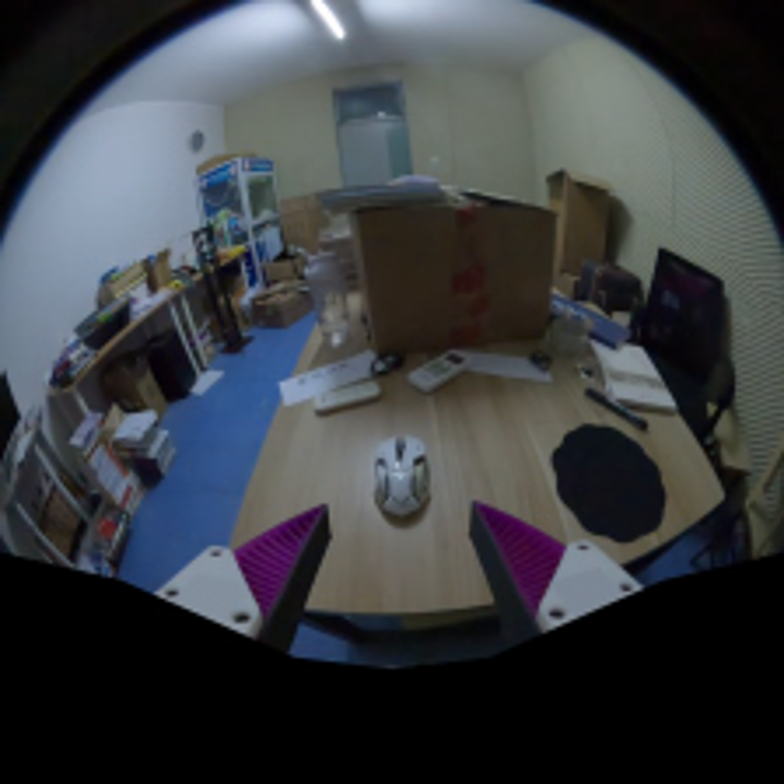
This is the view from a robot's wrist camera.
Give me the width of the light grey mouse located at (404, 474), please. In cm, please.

6.4 cm, roughly.

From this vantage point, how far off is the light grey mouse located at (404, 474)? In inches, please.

That's 14.1 in.

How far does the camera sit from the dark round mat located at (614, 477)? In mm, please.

Somewhere near 343 mm.

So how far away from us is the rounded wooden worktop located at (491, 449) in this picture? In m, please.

I'd say 0.425 m.

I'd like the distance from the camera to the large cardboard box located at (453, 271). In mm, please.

Looks like 552 mm.

